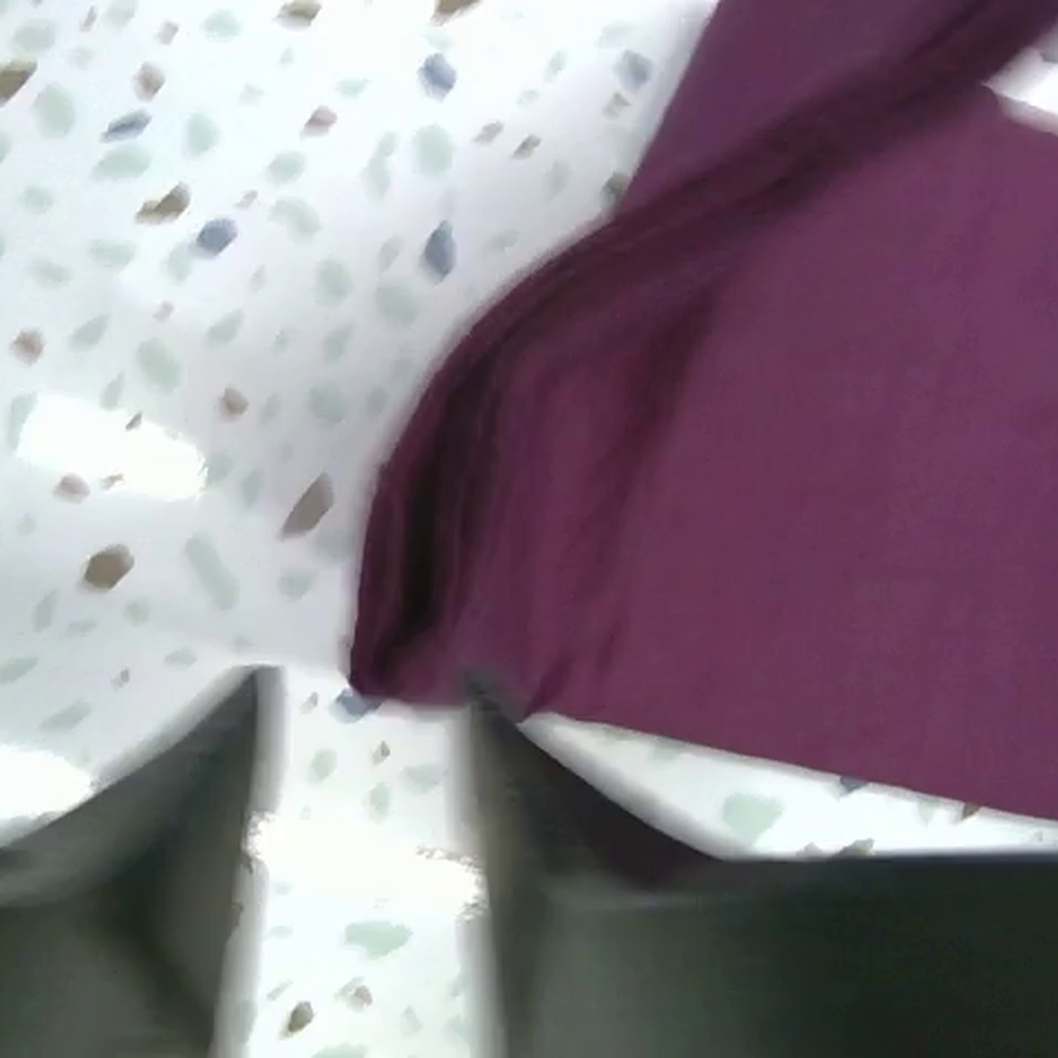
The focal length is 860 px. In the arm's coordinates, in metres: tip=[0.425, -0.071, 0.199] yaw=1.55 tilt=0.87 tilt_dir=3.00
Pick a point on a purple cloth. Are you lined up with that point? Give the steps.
Purple cloth: pixel (748, 486)
Spot straight below the gripper: (316, 607)
Error right in the image ≈ 0.177 m
Error up in the image ≈ 0.050 m
Image right, in the arm's axes = (cos(yaw), sin(yaw)) = (cos(1.55), sin(1.55)) = (0.021, 1.000)
Image up, in the arm's axes = (-sin(yaw), cos(yaw)) = (-1.000, 0.021)
Move = error right * image right + error up * image up = 0.177 * (0.021, 1.000) + 0.050 * (-1.000, 0.021) = (-0.046, 0.178) m
Target = tip + move = (0.425, -0.071) + (-0.046, 0.178) = (0.379, 0.107) m
Distance to move = sqrt((-0.046)^2 + 0.178^2) = 0.184 m
Lined up (within 0.02 m)? 0.184 >= 0.02, so no
